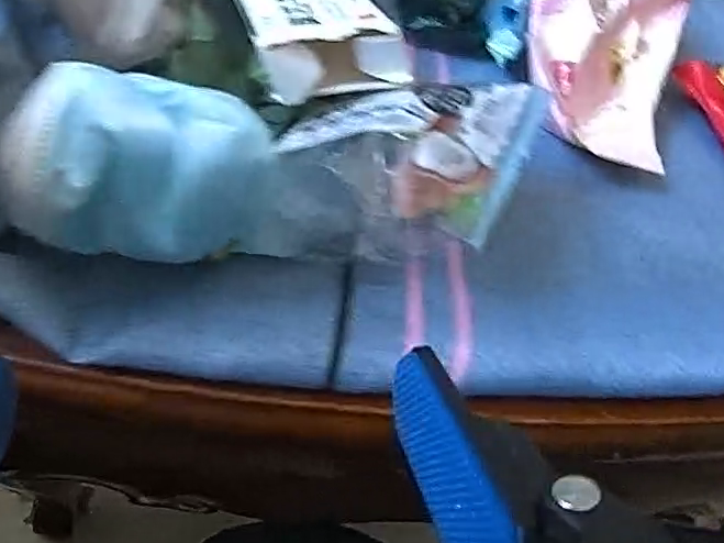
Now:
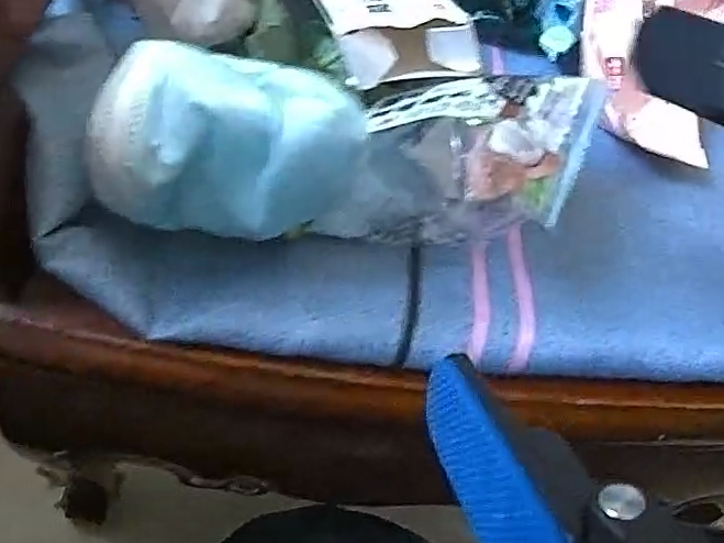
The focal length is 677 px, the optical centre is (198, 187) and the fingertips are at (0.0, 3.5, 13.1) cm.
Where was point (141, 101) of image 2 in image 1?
[49, 126]
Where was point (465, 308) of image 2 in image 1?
[398, 327]
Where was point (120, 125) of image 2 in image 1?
[29, 150]
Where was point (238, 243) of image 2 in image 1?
[158, 266]
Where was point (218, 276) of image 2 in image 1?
[143, 299]
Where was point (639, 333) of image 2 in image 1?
[591, 348]
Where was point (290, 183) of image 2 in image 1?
[199, 206]
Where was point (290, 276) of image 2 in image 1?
[220, 297]
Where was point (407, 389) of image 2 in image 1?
[337, 410]
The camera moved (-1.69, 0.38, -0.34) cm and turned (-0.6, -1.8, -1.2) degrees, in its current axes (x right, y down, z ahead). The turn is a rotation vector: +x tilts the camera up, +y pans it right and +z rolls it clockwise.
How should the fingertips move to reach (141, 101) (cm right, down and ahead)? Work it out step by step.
Match in image 1: (49, 126)
Lens distortion: small
Without the rotation = (49, 126) rotated by (0.6, 1.8, 1.2) degrees = (72, 116)
Disparity in x = 72 − 141 = -69 px
Pixels from centre = 72 − 198 = -126 px
Depth = (focal length × move right − pixels from centre × move ahead) / disparity = (677 × (-1.69) − (-126) × (-0.34)) / (-69) = (-1144.13 − 42.84) / (-69) = -1186.97 / (-69) = 17.2 cm
Right of the camera = (x − centre x) × depth / focal length = (141 − 198) × 17.2 / 677 = -1.4 cm
Down from the camera = (y − centre y) × depth / focal length = (101 − 187) × 17.2 / 677 = -2.2 cm
Offset = (right, down, depth) − fingertips = (-1.4, -2.2, 17.2) − (0.0, 3.5, 13.1) = (-1.4, -5.7, 4.1) cm
Between the fingers? no
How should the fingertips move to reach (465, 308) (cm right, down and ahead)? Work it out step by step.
Match in image 1: (398, 327)
Lens distortion: too large to triangulate
Depth ≈ 19.0 cm
Right of the camera ≈ 8.0 cm
Down from the camera ≈ 3.6 cm
Offset = (right, down, depth) − fingertips = (8.0, 3.6, 19.0) − (0.0, 3.5, 13.1) = (8.0, 0.1, 5.9) cm
Between the fingers? no
